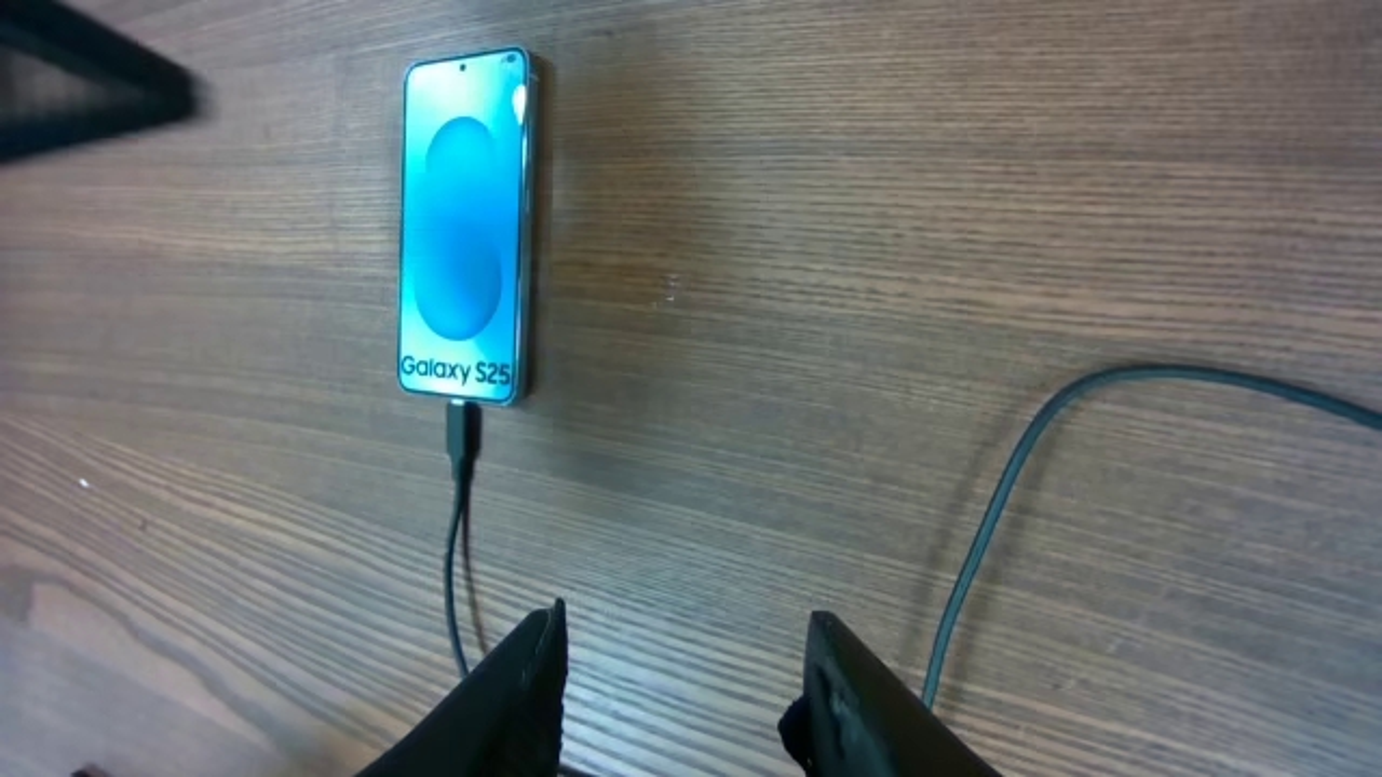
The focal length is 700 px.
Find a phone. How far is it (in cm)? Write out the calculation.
Position in the image: (467, 93)
Edge pixels: (461, 397), (471, 54)
Span in the image = √((471 - 461)² + (397 - 54)²) = 343 px
Real span ≈ 14.5 cm
Depth = focal length × real span / span in the image = 700 × 14.5 / 343 = 29.6 cm
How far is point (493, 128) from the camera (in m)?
0.29
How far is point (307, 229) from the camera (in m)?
0.35
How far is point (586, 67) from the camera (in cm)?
27.8
